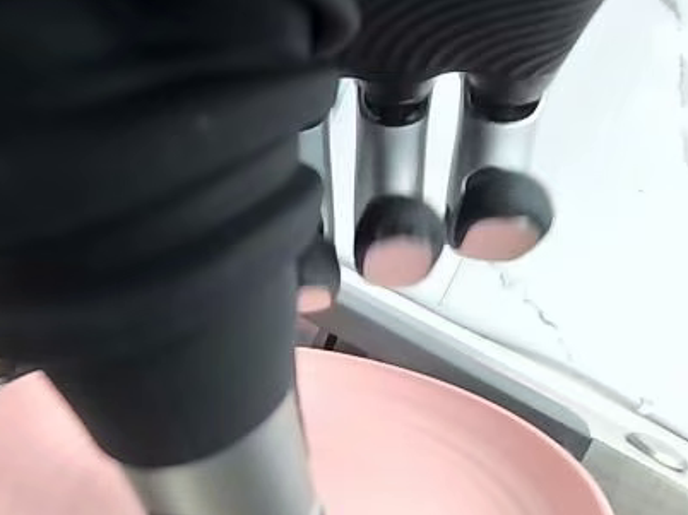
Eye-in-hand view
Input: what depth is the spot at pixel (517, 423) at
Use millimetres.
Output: Somewhere near 212 mm.
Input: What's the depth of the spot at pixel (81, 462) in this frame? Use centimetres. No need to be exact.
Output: The depth is 16 cm.
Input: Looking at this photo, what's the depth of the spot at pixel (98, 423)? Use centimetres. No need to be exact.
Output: Somewhere near 6 cm.
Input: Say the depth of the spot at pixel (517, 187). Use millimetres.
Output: 111 mm, roughly.
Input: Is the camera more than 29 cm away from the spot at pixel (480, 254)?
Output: no
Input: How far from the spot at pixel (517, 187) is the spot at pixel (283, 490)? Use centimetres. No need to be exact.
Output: 7 cm or so.
